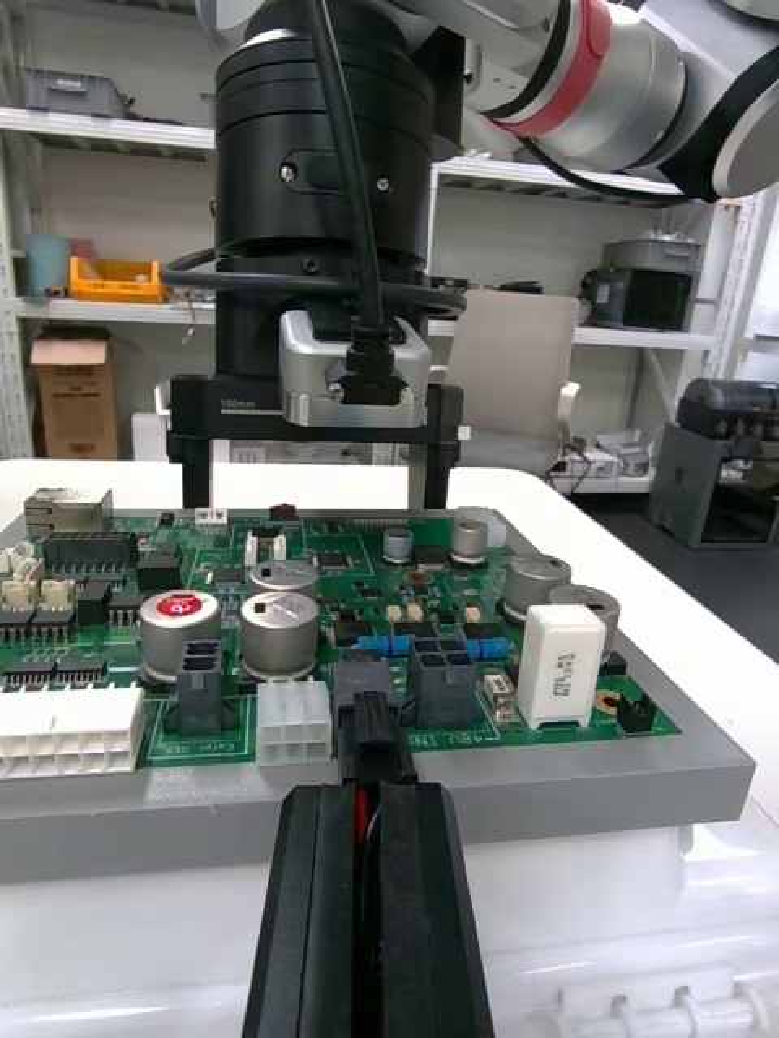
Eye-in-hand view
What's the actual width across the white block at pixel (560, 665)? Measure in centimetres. About 1.7 centimetres across.
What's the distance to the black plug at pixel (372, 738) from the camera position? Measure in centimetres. The camera is 11.6 centimetres from the black plug at pixel (372, 738).
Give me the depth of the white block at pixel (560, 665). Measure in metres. Estimated at 0.136 metres.
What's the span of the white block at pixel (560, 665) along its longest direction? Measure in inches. It's 1.0 inches long.
